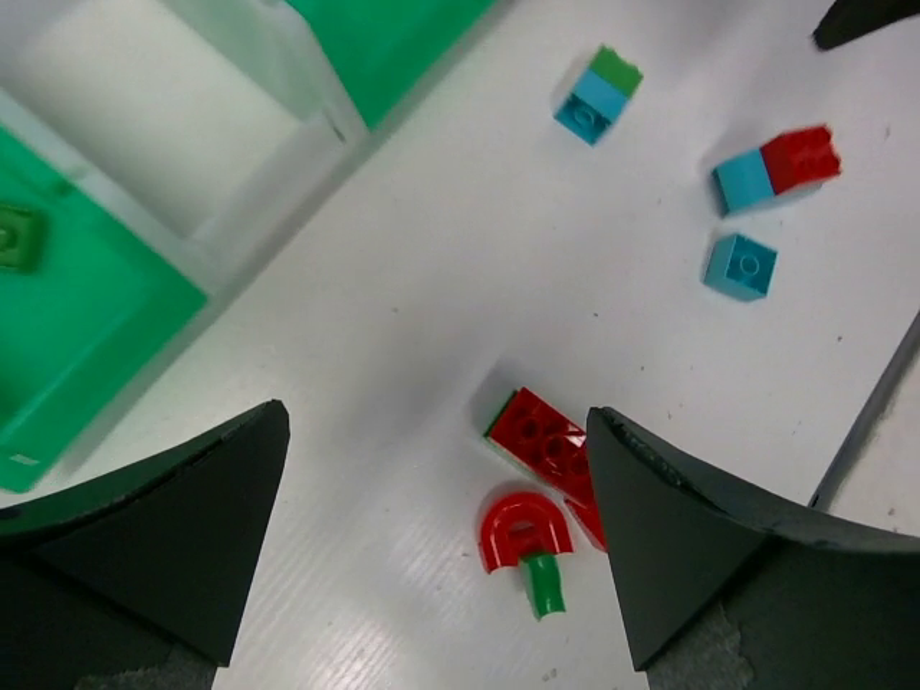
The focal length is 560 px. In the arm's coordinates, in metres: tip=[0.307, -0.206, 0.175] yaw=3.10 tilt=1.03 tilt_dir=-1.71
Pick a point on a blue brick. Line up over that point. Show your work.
Blue brick: pixel (739, 272)
Spot straight below the gripper: (397, 422)
Error right in the picture: about 0.204 m
Error up in the picture: about 0.094 m
Picture right, in the arm's axes = (cos(yaw), sin(yaw)) = (cos(3.10), sin(3.10)) = (-0.999, 0.042)
Picture up, in the arm's axes = (-sin(yaw), cos(yaw)) = (-0.042, -0.999)
Move = error right * picture right + error up * picture up = 0.204 * (-0.999, 0.042) + 0.094 * (-0.042, -0.999) = (-0.208, -0.085) m
New position = tip + move = (0.307, -0.206) + (-0.208, -0.085) = (0.099, -0.291) m
Length of the move = sqrt((-0.208)^2 + (-0.085)^2) = 0.225 m
Lined up before the move (within 0.02 m)? 0.225 >= 0.02, so no
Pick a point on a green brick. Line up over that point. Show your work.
Green brick: pixel (608, 65)
Spot straight below the gripper: (397, 422)
Error right in the picture: about 0.116 m
Error up in the picture: about 0.210 m
Picture right, in the arm's axes = (cos(yaw), sin(yaw)) = (cos(3.10), sin(3.10)) = (-0.999, 0.042)
Picture up, in the arm's axes = (-sin(yaw), cos(yaw)) = (-0.042, -0.999)
Move = error right * picture right + error up * picture up = 0.116 * (-0.999, 0.042) + 0.210 * (-0.042, -0.999) = (-0.125, -0.205) m
New position = tip + move = (0.307, -0.206) + (-0.125, -0.205) = (0.182, -0.411) m
Length of the move = sqrt((-0.125)^2 + (-0.205)^2) = 0.240 m
Lined up before the move (within 0.02 m)? 0.240 >= 0.02, so no
